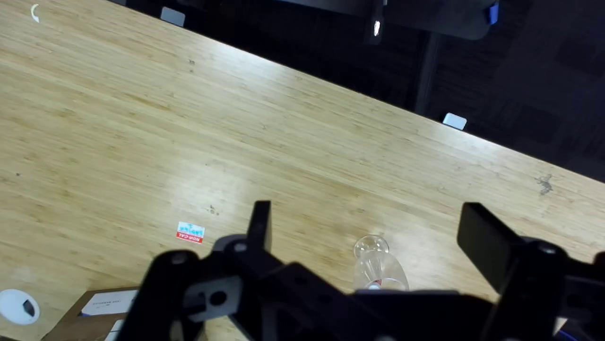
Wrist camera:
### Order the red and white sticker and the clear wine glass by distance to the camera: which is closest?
Should be the clear wine glass.

